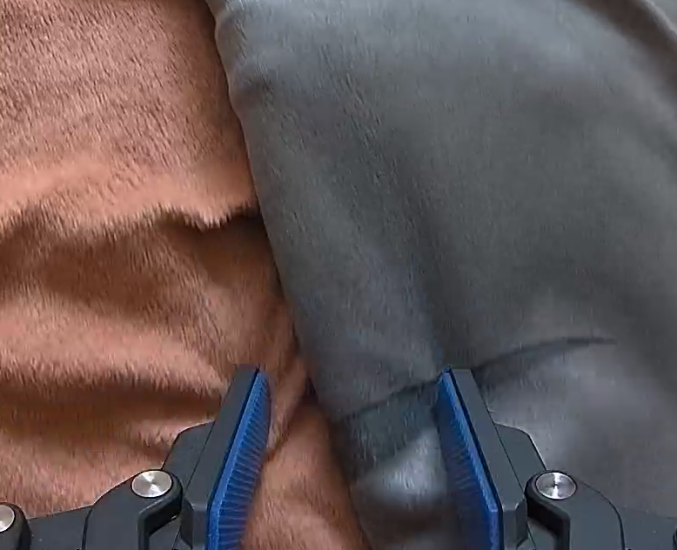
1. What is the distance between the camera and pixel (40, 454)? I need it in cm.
9.9cm from the camera.
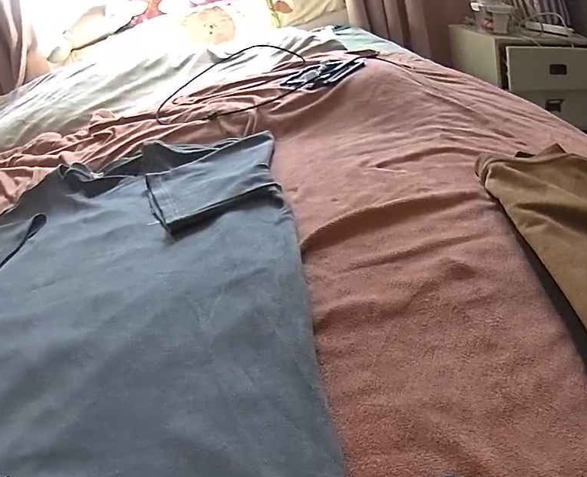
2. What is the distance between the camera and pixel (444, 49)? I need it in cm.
165.5cm from the camera.
